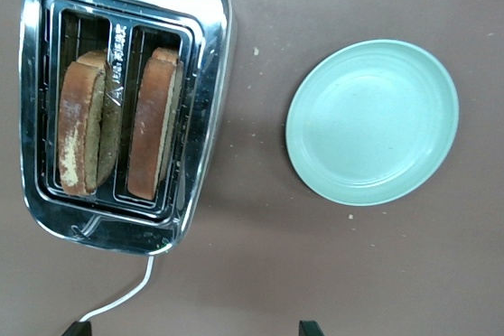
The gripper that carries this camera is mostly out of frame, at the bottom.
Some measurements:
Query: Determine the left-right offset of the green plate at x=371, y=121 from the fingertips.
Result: Right: 7.8 inches
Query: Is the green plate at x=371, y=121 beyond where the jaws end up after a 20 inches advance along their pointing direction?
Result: Nope
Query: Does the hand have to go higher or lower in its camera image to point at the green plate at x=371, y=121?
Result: Up
